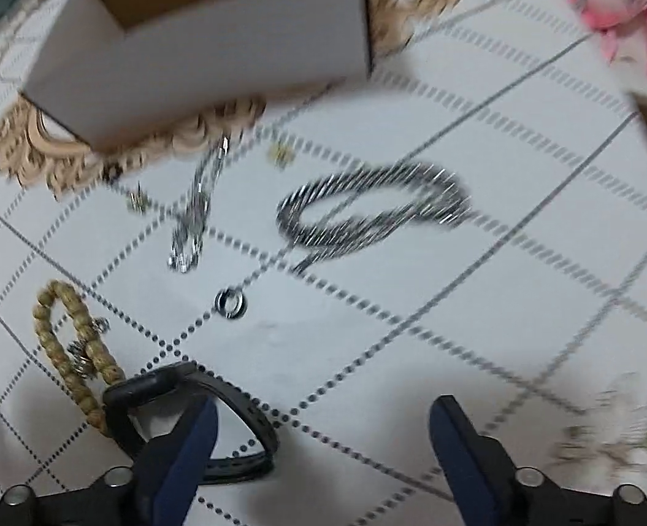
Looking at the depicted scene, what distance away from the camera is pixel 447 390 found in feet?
0.443

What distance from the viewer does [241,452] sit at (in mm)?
140

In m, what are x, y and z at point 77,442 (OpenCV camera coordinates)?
(-0.129, 0.090, 0.150)

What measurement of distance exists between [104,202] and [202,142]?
64 millimetres

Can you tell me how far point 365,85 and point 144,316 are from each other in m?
0.155

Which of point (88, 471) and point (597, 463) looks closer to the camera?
point (597, 463)

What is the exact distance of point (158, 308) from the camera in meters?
0.161

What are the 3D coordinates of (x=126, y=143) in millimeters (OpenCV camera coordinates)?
(-113, -72, 190)

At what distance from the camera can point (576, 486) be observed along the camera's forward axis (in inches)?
4.50

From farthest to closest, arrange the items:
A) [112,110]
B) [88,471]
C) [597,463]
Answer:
[112,110] > [88,471] > [597,463]

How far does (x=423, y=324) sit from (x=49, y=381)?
195mm

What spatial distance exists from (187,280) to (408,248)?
9.7 cm

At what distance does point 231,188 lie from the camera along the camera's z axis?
0.170m

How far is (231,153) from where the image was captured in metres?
0.175

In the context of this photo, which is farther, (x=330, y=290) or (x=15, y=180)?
(x=15, y=180)

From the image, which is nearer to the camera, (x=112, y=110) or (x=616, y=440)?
(x=616, y=440)

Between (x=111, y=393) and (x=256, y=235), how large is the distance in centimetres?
9.4

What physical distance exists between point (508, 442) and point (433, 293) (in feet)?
0.226

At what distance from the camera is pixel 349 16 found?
140mm

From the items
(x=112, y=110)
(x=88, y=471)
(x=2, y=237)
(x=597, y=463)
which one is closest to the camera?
(x=597, y=463)

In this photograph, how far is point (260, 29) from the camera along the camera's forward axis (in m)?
0.142

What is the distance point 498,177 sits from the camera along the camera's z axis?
15.4 centimetres

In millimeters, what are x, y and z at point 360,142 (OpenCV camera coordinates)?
(17, -56, 167)
